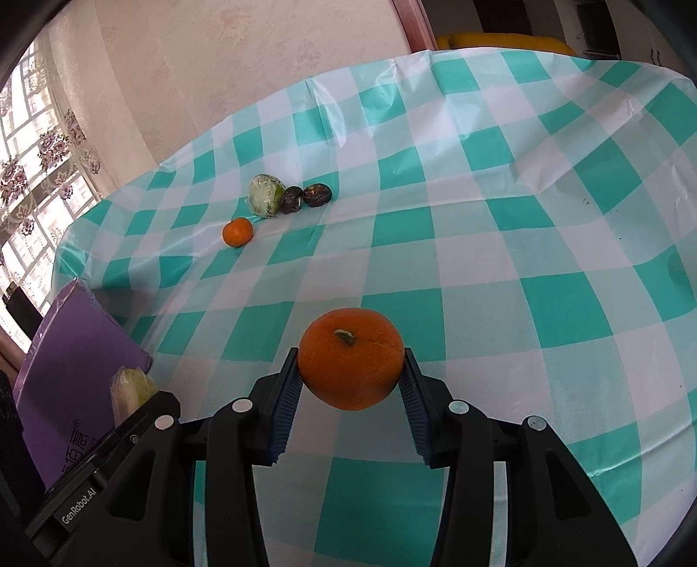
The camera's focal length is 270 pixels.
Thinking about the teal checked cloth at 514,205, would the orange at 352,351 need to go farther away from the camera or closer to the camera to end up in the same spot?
farther
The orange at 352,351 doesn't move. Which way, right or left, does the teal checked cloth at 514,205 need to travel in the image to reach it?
left
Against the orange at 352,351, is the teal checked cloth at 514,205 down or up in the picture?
up
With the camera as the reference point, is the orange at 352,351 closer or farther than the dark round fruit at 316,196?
closer
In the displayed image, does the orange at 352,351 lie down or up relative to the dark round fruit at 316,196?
down
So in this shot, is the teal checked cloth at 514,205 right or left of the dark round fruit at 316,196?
right
